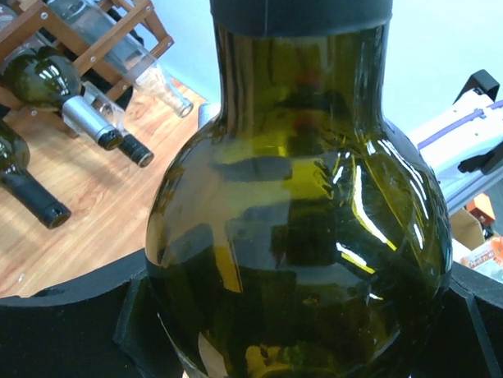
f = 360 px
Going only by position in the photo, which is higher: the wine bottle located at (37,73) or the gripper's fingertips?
the wine bottle located at (37,73)
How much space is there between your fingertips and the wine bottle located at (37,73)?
42.0 cm
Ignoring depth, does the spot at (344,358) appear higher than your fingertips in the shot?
no
